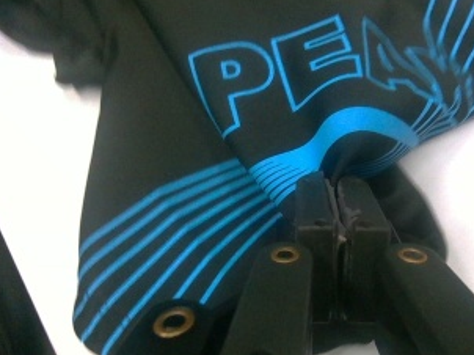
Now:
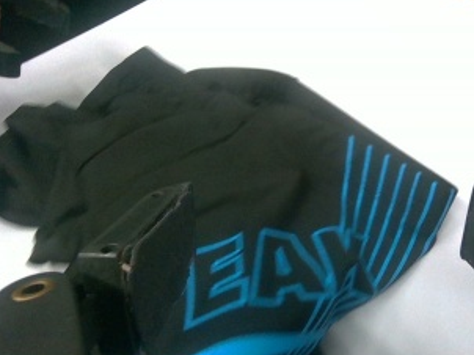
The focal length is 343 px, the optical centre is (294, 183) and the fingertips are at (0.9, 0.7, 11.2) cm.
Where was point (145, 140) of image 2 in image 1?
out of view
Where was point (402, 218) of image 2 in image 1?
out of view
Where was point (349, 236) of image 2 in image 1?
[443, 61]
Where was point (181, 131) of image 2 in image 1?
out of view
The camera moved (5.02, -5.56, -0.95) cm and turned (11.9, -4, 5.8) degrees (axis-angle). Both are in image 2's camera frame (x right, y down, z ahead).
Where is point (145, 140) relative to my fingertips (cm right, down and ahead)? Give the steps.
Same point in image 1: out of view, so can't triangulate
Depth by eye ~ 25.4 cm
Right of the camera = (x - centre x) * depth / focal length = (145 - 294) * 25.4 / 343 = -11.0 cm
Down from the camera = (y - centre y) * depth / focal length = (140 - 183) * 25.4 / 343 = -3.2 cm
From the fingertips = (right, down, depth) - fingertips = (-11.0, -3.2, 25.4) - (0.9, 0.7, 11.2) = (-11.9, -3.9, 14.2) cm
Is that point where the fingertips would close? no
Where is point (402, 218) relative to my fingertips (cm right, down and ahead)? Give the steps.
Same point in image 1: out of view, so can't triangulate
Depth by eye ~ 18.8 cm
Right of the camera = (x - centre x) * depth / focal length = (402 - 294) * 18.8 / 343 = 5.9 cm
Down from the camera = (y - centre y) * depth / focal length = (218 - 183) * 18.8 / 343 = 1.9 cm
From the fingertips = (right, down, depth) - fingertips = (5.9, 1.9, 18.8) - (0.9, 0.7, 11.2) = (5.0, 1.2, 7.6) cm
Is that point where the fingertips would close? no
